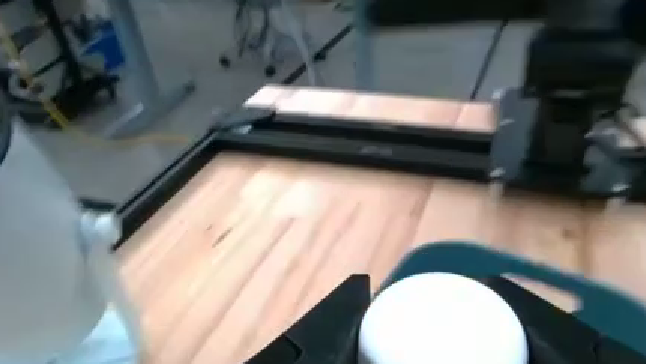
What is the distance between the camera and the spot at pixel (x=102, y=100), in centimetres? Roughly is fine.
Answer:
The spot at pixel (x=102, y=100) sits about 299 centimetres away.
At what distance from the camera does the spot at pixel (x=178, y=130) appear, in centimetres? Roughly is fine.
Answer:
Estimated at 261 centimetres.
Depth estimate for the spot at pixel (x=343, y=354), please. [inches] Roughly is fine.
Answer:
That's 3 inches.
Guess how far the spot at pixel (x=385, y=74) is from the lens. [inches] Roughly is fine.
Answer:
The depth is 117 inches.
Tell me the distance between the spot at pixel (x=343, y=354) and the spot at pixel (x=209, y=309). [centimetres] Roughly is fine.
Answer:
It's about 32 centimetres.
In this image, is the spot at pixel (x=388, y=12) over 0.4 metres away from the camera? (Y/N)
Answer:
N
